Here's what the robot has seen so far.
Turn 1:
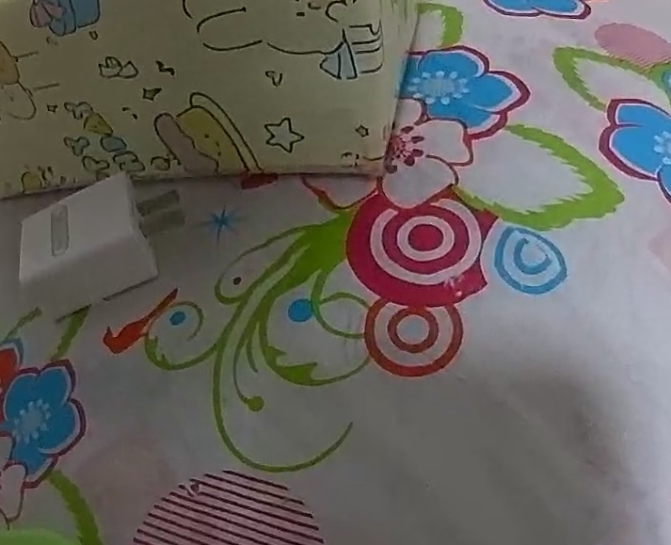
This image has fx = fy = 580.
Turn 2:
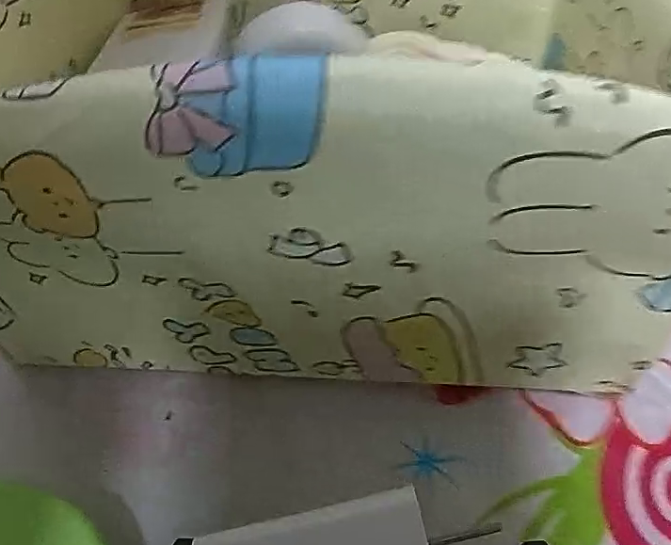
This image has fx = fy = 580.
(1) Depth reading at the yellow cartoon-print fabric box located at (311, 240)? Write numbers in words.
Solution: One hundred eight millimetres.
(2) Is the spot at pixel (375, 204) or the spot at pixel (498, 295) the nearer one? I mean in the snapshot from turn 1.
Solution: The spot at pixel (498, 295).
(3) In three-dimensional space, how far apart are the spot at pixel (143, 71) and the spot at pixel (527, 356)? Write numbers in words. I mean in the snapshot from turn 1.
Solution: One hundred fifty-five millimetres.
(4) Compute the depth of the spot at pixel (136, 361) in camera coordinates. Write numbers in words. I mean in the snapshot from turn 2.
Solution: One hundred fifty-five millimetres.
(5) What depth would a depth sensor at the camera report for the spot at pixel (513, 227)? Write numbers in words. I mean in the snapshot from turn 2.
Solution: One hundred one millimetres.
